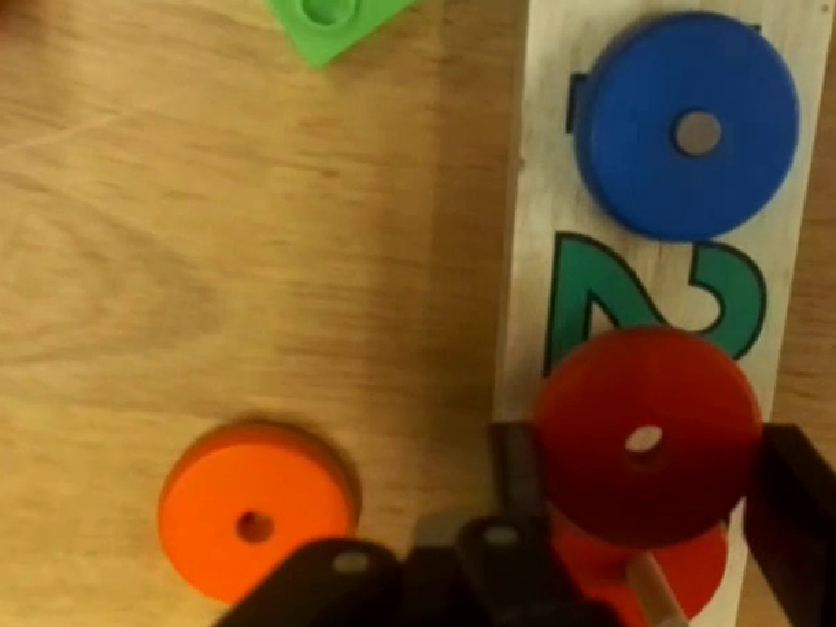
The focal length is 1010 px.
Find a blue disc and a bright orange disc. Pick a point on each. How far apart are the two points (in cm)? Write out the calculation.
Blue disc: at (668, 180), depth ≈ 16.8 cm
Bright orange disc: at (241, 489), depth ≈ 19.4 cm
Difference across the image ≈ 9.5 cm
Depth difference = 19.4 − 16.8 = 2.6 cm
Total distance = √(difference across the image² + depth difference²) = √(9.5² + 2.6²) = 9.8 cm
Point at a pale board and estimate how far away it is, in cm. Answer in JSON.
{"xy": [552, 175], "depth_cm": 17.6}
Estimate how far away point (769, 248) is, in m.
0.184
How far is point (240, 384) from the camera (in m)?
0.195
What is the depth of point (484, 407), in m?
0.204
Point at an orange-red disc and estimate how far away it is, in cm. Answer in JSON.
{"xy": [703, 563], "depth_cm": 19.1}
